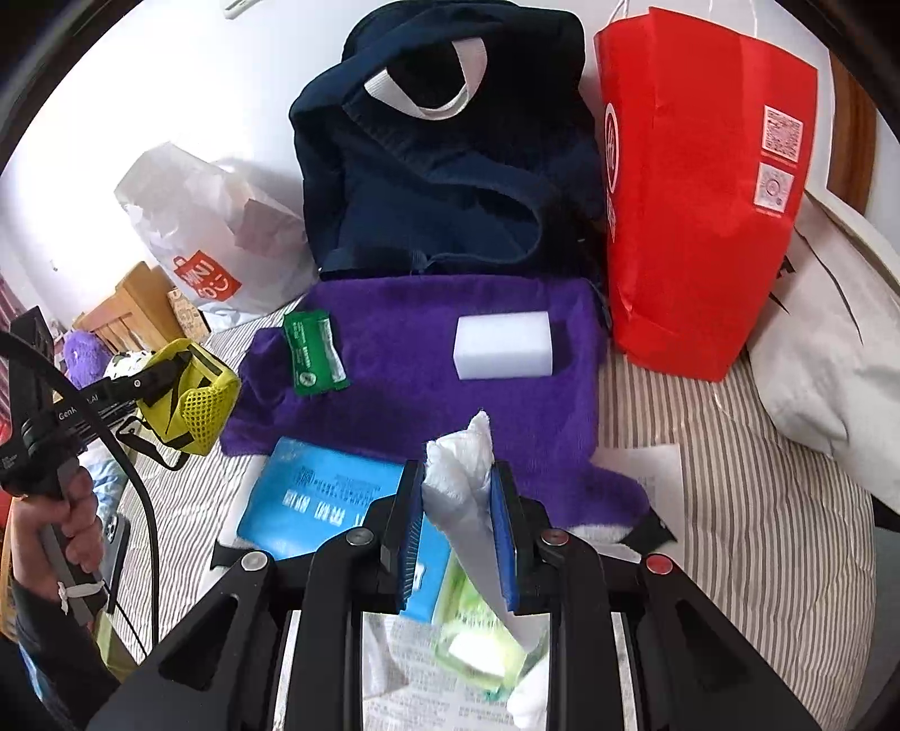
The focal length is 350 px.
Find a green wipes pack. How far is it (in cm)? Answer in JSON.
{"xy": [316, 364], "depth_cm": 33.6}
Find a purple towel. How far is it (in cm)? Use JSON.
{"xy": [395, 328], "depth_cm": 36.2}
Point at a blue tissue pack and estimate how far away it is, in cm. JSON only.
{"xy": [310, 493], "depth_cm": 19.7}
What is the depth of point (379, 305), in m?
0.377
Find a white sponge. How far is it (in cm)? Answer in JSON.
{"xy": [495, 346], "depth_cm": 27.6}
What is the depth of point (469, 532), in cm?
10.9
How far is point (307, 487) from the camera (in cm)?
19.9
